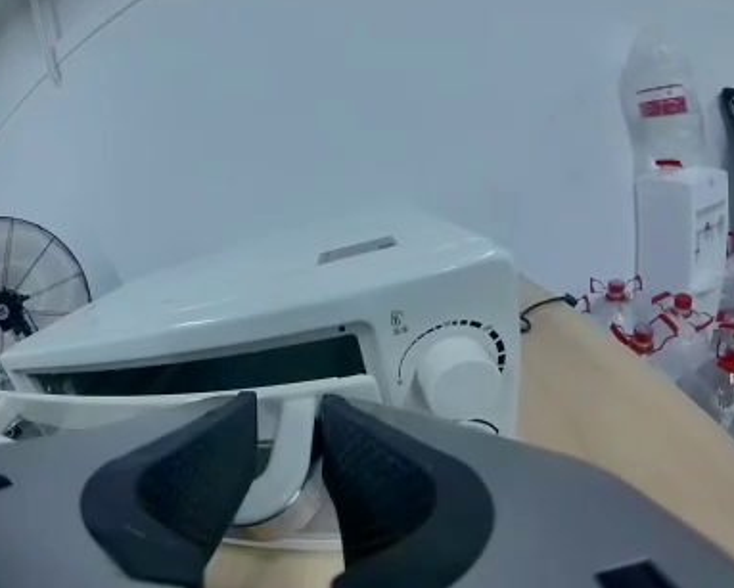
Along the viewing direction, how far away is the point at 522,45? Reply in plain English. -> About 31.2 inches from the camera.
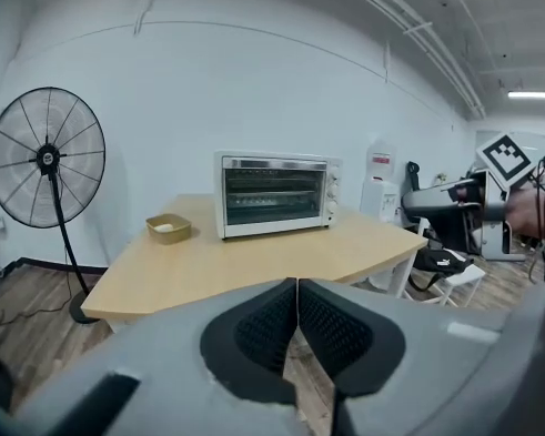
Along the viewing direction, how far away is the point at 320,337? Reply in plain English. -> About 3.4 inches from the camera.
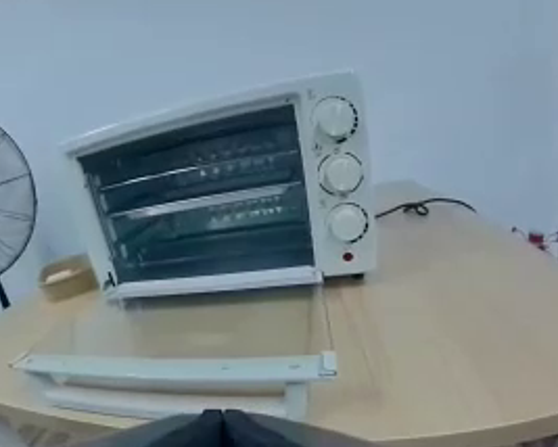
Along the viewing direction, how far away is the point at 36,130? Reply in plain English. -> About 49.4 inches from the camera.
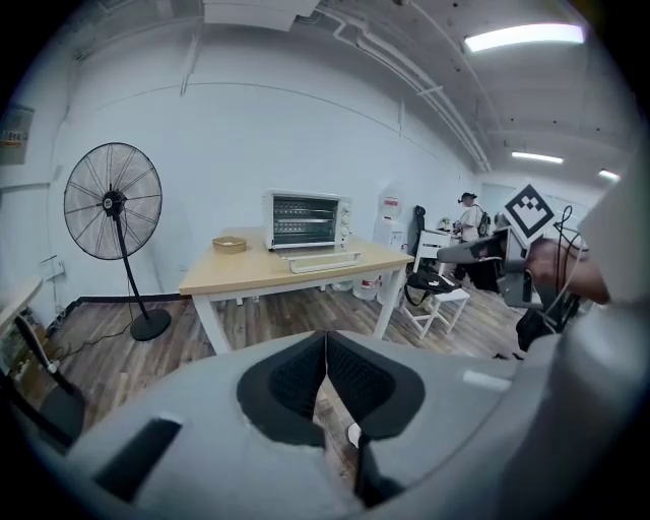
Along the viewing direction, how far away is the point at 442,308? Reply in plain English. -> About 61.3 inches from the camera.
